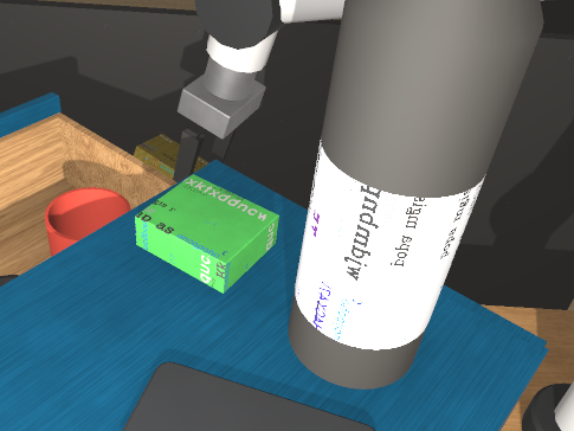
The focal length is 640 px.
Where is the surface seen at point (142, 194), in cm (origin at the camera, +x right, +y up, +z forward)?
(-15.1, 2.2, 65.1)

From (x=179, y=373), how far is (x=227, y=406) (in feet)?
0.13

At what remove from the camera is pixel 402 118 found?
0.29m

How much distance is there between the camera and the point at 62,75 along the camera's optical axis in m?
0.99

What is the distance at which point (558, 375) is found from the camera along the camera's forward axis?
2.560ft

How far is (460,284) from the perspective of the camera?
132.6 centimetres

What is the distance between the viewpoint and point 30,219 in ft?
2.23

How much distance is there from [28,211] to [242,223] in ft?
1.08

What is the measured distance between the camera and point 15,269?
2.031 feet

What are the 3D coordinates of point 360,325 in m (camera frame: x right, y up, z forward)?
(0.042, -0.064, 0.374)

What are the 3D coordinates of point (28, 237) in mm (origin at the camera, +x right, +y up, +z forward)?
(-276, -23, 657)

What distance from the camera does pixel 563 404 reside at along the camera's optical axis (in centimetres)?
67.6

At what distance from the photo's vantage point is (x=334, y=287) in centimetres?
36.6

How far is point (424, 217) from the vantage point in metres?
0.32
